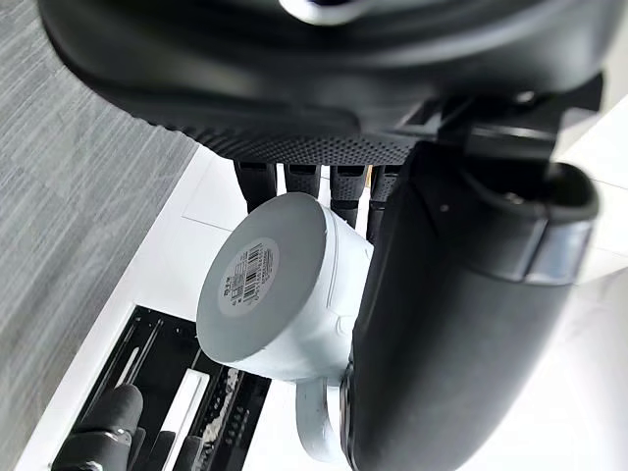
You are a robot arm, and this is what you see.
What's the camera depth reading for the cup at (267, 287)?
A. 0.39 meters
B. 0.19 meters
C. 0.10 meters
D. 0.05 meters
C.
Need the farther of the spot at pixel (347, 29) and the spot at pixel (122, 417) from the camera.
A. the spot at pixel (347, 29)
B. the spot at pixel (122, 417)
B.
distance from camera to the spot at pixel (245, 426)?
A. 0.99 meters
B. 1.69 meters
A.
What's the depth to the spot at pixel (272, 337)?
A. 0.08 meters
B. 0.02 meters
C. 0.01 meters
D. 0.04 meters
A.
Let me know the depth of the spot at pixel (120, 300).
A. 0.83 meters
B. 1.16 meters
B.
Can you tell how far the spot at pixel (439, 314) is from the camera?
A. 0.04 meters
B. 0.08 meters
C. 0.15 meters
A.
Estimate how far the cup at (267, 287) lies from the spot at pixel (439, 314) in the physical scene.
A. 0.06 meters
B. 0.04 meters
A.
What distance separates the spot at pixel (273, 209) from the camera?
A. 0.23 meters
B. 0.12 meters
B.
